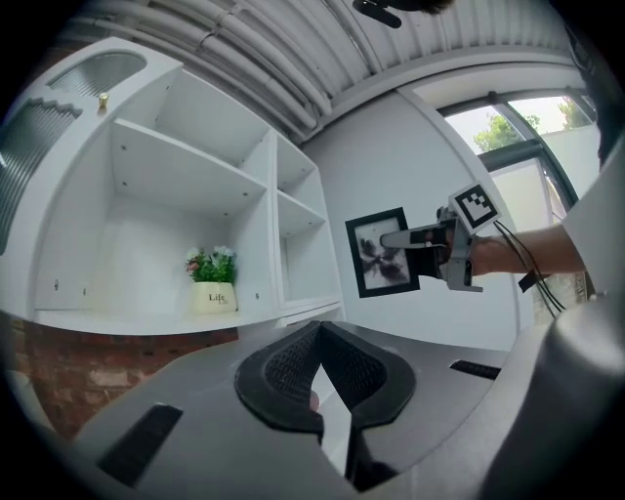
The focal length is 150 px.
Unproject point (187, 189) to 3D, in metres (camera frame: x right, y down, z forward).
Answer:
(-0.334, -0.152, 0.296)

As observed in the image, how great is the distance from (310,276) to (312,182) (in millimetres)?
452

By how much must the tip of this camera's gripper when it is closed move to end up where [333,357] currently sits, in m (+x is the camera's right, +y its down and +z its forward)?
(0.004, 0.021, -0.024)

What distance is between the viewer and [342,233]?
935mm

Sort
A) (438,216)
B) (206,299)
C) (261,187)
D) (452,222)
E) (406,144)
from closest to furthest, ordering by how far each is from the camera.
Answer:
(452,222)
(438,216)
(206,299)
(261,187)
(406,144)

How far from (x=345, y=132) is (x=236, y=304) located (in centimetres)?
142.7

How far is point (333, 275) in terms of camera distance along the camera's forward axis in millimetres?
538

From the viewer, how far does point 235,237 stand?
0.43 metres

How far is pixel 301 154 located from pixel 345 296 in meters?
0.80

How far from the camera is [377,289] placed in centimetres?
26.2

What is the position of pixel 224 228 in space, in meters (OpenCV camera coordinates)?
(-0.326, -0.073, 0.472)

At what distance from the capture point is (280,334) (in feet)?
0.28

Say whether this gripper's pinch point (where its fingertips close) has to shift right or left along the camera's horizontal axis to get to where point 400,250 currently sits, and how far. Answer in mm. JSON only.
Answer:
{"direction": "right", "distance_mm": 146}

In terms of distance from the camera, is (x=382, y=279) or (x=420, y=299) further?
(x=420, y=299)

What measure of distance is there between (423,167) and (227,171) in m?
0.96

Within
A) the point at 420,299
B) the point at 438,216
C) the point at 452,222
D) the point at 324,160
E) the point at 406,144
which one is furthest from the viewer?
the point at 324,160

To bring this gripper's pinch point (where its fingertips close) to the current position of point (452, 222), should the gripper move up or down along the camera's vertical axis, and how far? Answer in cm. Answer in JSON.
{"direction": "up", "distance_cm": 9.2}

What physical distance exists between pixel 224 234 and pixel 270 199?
239 millimetres

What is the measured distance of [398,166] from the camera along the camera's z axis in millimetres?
771

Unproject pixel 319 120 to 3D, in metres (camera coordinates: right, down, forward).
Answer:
(0.033, -1.072, 1.005)

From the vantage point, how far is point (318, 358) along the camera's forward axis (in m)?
0.10

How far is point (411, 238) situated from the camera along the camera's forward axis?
0.21 metres

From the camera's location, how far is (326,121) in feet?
3.57

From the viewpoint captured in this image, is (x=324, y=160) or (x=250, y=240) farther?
(x=324, y=160)

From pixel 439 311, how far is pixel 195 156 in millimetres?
1017

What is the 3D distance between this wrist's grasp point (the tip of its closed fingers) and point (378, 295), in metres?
0.19

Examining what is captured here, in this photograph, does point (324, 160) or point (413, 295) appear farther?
point (324, 160)
